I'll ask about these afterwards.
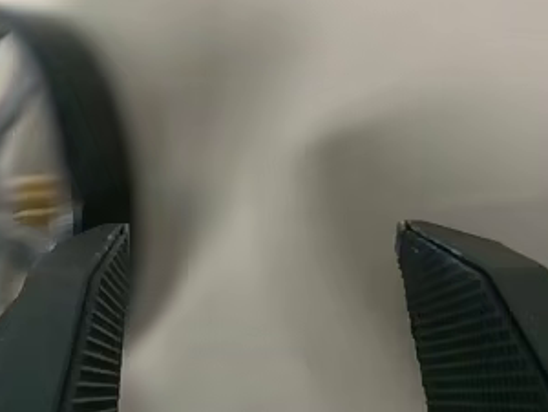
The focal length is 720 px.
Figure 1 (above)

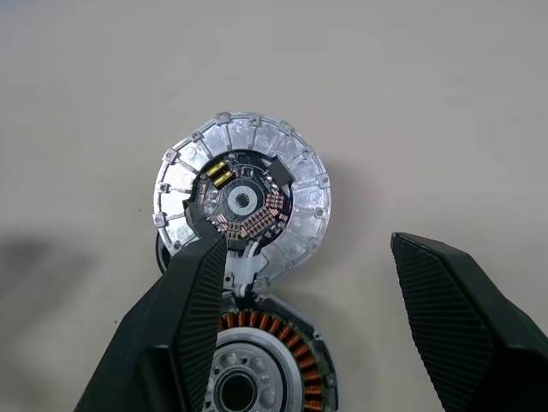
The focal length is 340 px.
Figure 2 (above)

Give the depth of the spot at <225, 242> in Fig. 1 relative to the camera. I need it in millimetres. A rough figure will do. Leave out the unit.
130
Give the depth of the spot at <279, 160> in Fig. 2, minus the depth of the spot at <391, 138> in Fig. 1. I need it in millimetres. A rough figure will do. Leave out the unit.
54
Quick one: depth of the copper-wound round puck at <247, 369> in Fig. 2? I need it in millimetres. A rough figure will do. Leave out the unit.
152
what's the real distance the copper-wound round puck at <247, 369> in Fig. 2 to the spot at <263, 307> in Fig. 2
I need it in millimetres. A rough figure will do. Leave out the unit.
29
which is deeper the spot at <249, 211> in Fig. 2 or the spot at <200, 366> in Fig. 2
spot at <249, 211> in Fig. 2
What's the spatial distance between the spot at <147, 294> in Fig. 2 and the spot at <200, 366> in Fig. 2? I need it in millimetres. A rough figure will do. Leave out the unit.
19
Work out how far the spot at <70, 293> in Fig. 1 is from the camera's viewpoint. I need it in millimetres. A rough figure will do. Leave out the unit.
78
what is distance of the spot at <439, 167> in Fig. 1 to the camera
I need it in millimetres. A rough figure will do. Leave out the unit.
104
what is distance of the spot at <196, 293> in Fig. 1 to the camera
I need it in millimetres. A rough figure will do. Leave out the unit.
132
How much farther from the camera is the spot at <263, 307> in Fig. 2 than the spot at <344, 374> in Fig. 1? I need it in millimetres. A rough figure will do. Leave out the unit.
62
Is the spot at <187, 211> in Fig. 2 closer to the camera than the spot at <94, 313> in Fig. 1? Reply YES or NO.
NO
